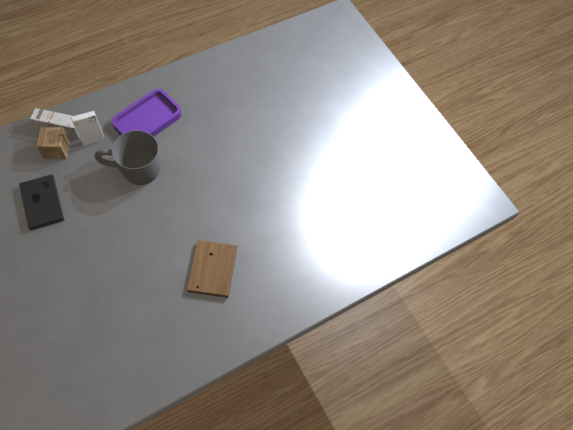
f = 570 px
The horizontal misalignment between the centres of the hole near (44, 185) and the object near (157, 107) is 8 in.
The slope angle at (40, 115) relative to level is 0°.
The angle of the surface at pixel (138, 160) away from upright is 90°.
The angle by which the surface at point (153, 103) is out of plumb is 89°.
